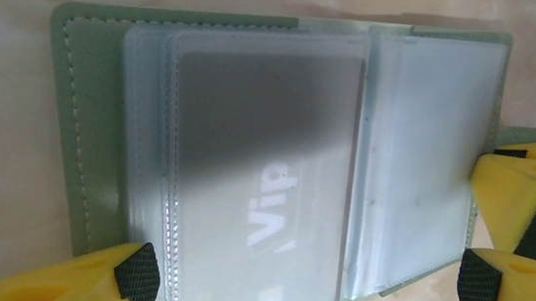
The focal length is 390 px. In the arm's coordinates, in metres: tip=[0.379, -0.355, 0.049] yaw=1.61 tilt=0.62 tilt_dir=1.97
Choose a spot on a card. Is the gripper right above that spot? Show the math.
Card: pixel (263, 199)
Where the gripper would land: (262, 224)
Gap right in the picture ≈ 0.000 m
Gap up in the picture ≈ 0.007 m
Picture right, in the arm's axes = (cos(yaw), sin(yaw)) = (cos(1.61), sin(1.61)) = (-0.039, 0.999)
Picture up, in the arm's axes = (-sin(yaw), cos(yaw)) = (-0.999, -0.039)
Move = gap right × picture right + gap up × picture up = 0.000 × (-0.039, 0.999) + 0.007 × (-0.999, -0.039) = (-0.007, 0.000) m
Target = tip + move = (0.379, -0.355) + (-0.007, 0.000) = (0.372, -0.355) m
Length of the move = √((-0.007)² + 0.000²) = 0.007 m
Lined up (within 0.02 m)? 0.007 < 0.02, so yes
